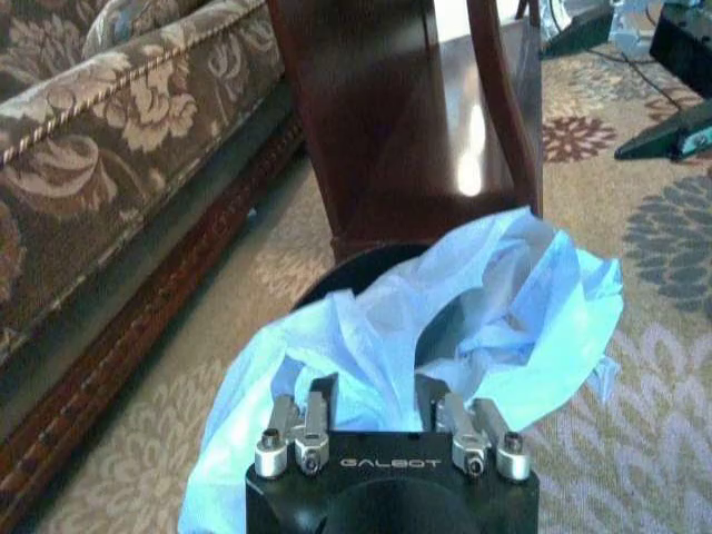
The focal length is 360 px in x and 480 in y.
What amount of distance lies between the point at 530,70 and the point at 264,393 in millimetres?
1229

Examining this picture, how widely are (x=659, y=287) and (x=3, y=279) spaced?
39.74 inches

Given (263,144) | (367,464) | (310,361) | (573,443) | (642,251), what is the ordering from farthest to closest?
(263,144), (642,251), (573,443), (310,361), (367,464)

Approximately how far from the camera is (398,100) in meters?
1.187

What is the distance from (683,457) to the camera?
0.437 m

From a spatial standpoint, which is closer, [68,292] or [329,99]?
[68,292]

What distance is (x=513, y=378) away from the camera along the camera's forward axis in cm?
26.3

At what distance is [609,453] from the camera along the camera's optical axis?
463mm

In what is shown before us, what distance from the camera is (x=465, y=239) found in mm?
340

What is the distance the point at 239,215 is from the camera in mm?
1035

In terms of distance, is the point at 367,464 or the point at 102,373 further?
the point at 102,373

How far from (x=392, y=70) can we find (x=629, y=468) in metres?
0.982

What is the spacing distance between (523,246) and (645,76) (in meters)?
1.109

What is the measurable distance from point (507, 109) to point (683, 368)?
1.231ft

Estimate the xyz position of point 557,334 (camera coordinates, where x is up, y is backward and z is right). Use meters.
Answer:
(-0.035, -0.265, 0.144)

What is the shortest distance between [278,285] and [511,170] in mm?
586

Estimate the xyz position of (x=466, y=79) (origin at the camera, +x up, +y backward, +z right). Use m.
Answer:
(0.510, -1.284, 0.373)

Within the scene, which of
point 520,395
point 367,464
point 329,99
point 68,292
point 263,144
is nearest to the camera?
point 367,464

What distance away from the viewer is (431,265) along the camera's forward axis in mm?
333

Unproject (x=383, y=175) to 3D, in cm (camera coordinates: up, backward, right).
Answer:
(19.6, -99.0, 5.9)

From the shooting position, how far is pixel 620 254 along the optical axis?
666 mm

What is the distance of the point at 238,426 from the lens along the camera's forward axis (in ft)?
0.771

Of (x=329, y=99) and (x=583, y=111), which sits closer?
(x=329, y=99)
